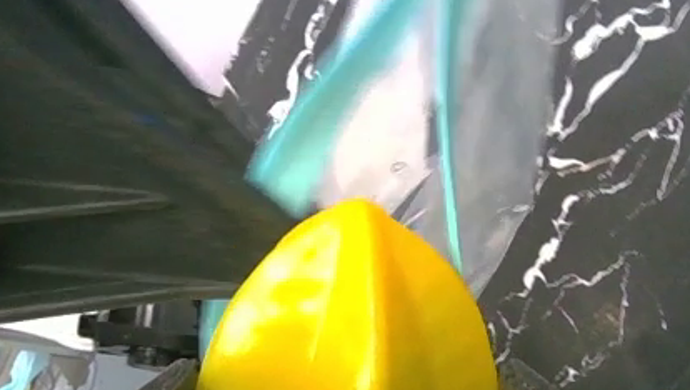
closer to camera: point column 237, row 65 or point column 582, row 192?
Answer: point column 582, row 192
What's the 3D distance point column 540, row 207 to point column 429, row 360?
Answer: 27.1 cm
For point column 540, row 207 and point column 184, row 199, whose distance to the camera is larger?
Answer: point column 540, row 207
